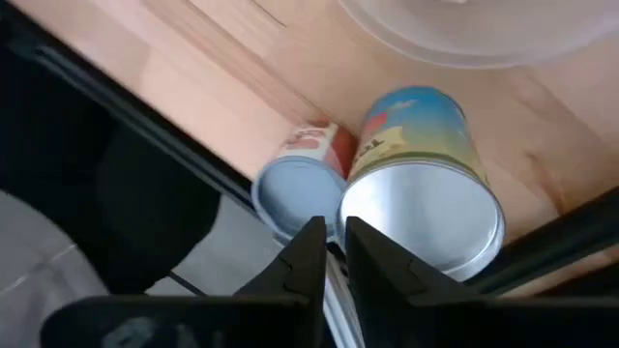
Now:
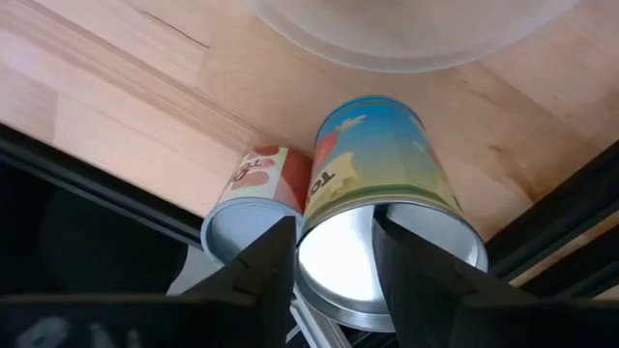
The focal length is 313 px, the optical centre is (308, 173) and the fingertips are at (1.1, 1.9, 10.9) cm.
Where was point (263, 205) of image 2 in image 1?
[312, 167]
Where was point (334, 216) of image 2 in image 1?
[379, 170]
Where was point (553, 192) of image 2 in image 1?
[580, 208]
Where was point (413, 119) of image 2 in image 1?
[458, 111]
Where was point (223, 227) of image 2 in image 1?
[274, 182]
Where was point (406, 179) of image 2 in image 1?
[447, 151]
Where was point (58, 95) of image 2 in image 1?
[150, 50]
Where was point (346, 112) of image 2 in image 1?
[399, 96]
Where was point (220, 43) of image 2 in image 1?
[296, 22]
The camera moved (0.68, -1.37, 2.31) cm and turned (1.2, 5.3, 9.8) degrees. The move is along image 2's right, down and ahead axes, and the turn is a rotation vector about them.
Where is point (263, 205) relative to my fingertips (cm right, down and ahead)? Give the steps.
Match in image 1: (312, 167)
Lens distortion: small
Corrected for the turn = (312, 167) rotated by (-1.2, -5.3, -9.8) degrees = (283, 175)
Shift in y = 175 - 205 = -30 px
Pixels from centre = 175 - 173 = 2 px
Depth = (focal length * move down - pixels from centre * move ahead) / shift = (313 * (-1.37) - 2 * 2.31) / (-30) = (-428.81 - 4.62) / (-30) = -433.43 / (-30) = 14.4 cm
Right of the camera = (x - centre x) * depth / focal length = (263 - 308) * 14.4 / 313 = -2.1 cm
Down from the camera = (y - centre y) * depth / focal length = (205 - 173) * 14.4 / 313 = 1.5 cm
From the fingertips = (right, down, depth) - fingertips = (-2.1, 1.5, 14.4) - (1.1, 1.9, 10.9) = (-3.2, -0.4, 3.5) cm
Between the fingers? no
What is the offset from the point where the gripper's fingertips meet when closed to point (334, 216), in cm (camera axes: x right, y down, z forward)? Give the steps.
Match in image 1: (379, 170)
Lens distortion: small
Corrected for the turn = (379, 170) rotated by (-1.2, -5.3, -9.8) degrees = (348, 167)
Shift in y = 167 - 216 = -49 px
Pixels from centre = 167 - 173 = -6 px
Depth = (focal length * move down - pixels from centre * move ahead) / shift = (313 * (-1.37) - (-6) * 2.31) / (-49) = (-428.81 - (-13.86)) / (-49) = -414.95 / (-49) = 8.5 cm
Right of the camera = (x - centre x) * depth / focal length = (334 - 308) * 8.5 / 313 = 0.7 cm
Down from the camera = (y - centre y) * depth / focal length = (216 - 173) * 8.5 / 313 = 1.2 cm
From the fingertips = (right, down, depth) - fingertips = (0.7, 1.2, 8.5) - (1.1, 1.9, 10.9) = (-0.4, -0.7, -2.4) cm
Between the fingers? maybe
